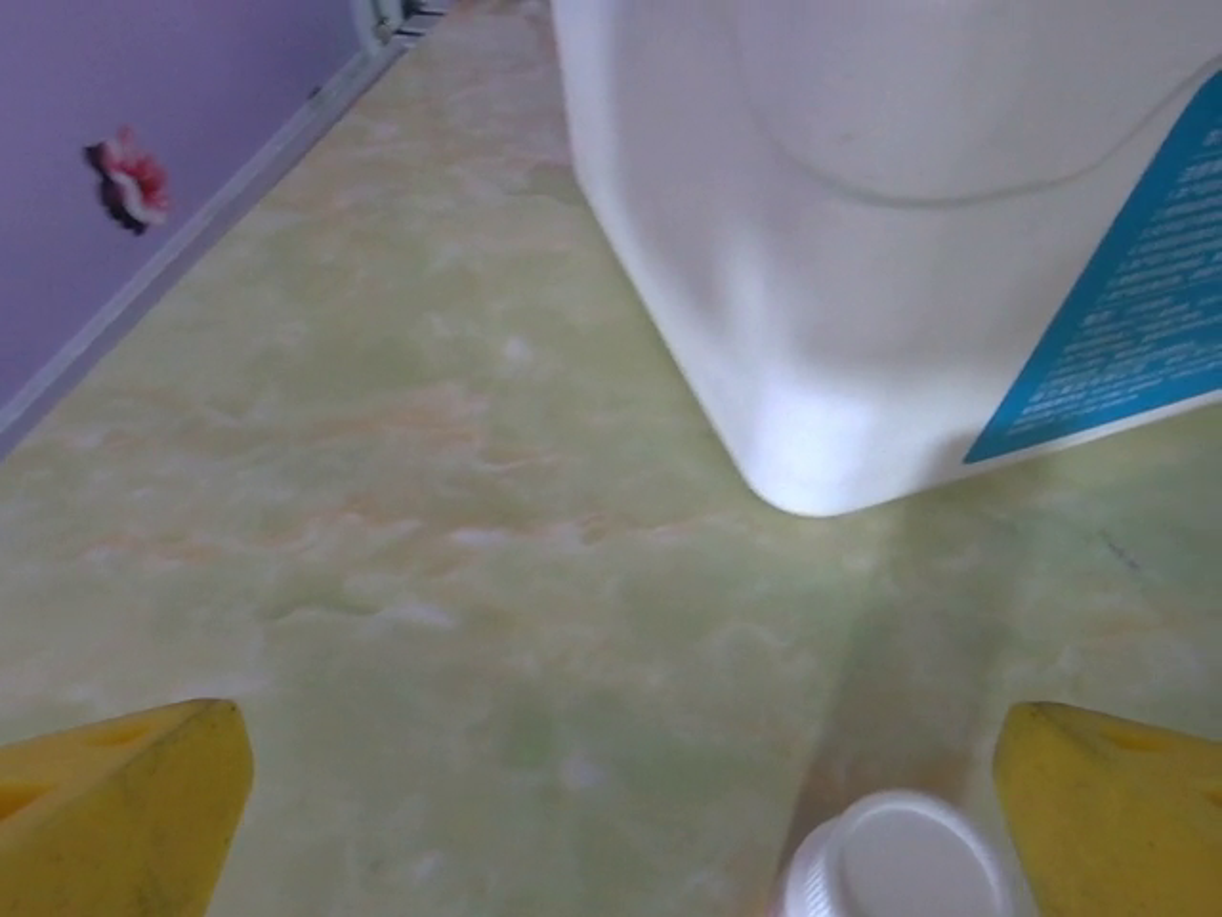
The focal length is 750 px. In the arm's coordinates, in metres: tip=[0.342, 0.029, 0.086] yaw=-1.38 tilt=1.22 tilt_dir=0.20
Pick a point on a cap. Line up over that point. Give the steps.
Cap: at (898, 864)
Where the gripper would land: (621, 844)
Gap right in the picture ≈ 0.038 m
Gap up in the picture ≈ -0.014 m
Picture right, in the arm's axes = (cos(yaw), sin(yaw)) = (cos(-1.38), sin(-1.38)) = (0.190, -0.982)
Picture up, in the arm's axes = (-sin(yaw), cos(yaw)) = (0.982, 0.190)
Move = gap right * picture right + gap up * picture up = 0.038 * (0.190, -0.982) + (-0.014) * (0.982, 0.190) = (-0.007, -0.040) m
Target = tip + move = (0.342, 0.029) + (-0.007, -0.040) = (0.335, -0.011) m
Distance to move = sqrt((-0.007)^2 + (-0.040)^2) = 0.041 m
Lined up before moving (within 0.02 m)? 0.041 >= 0.02, so no
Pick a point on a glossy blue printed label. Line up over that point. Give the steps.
Glossy blue printed label: at (1117, 306)
Where the gripper would land: (621, 844)
Gap right in the picture ≈ 0.098 m
Gap up in the picture ≈ 0.083 m
Picture right, in the arm's axes = (cos(yaw), sin(yaw)) = (cos(-1.38), sin(-1.38)) = (0.190, -0.982)
Picture up, in the arm's axes = (-sin(yaw), cos(yaw)) = (0.982, 0.190)
Move = gap right * picture right + gap up * picture up = 0.098 * (0.190, -0.982) + 0.083 * (0.982, 0.190) = (0.100, -0.080) m
Target = tip + move = (0.342, 0.029) + (0.100, -0.080) = (0.442, -0.051) m
Distance to move = sqrt(0.100^2 + (-0.080)^2) = 0.128 m
Lined up before moving (within 0.02 m)? 0.128 >= 0.02, so no
